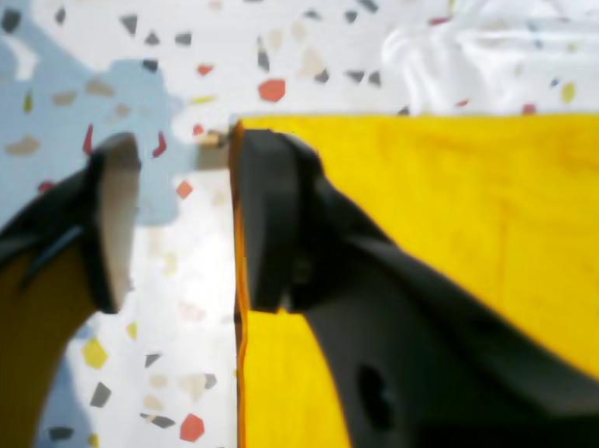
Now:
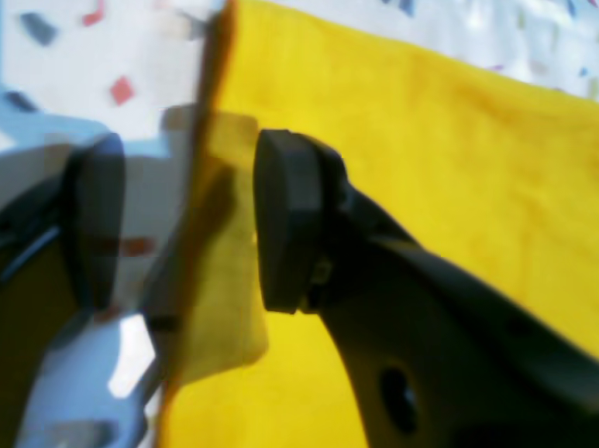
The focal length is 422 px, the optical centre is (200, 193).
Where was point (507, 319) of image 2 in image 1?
on the gripper
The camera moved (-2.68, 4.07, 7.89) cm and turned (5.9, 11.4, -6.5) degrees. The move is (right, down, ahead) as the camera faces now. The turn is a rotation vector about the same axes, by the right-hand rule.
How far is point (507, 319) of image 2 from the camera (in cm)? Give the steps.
Same point in image 1: it moves with the camera, so can't triangulate
Estimated depth ≈ 5.8 cm
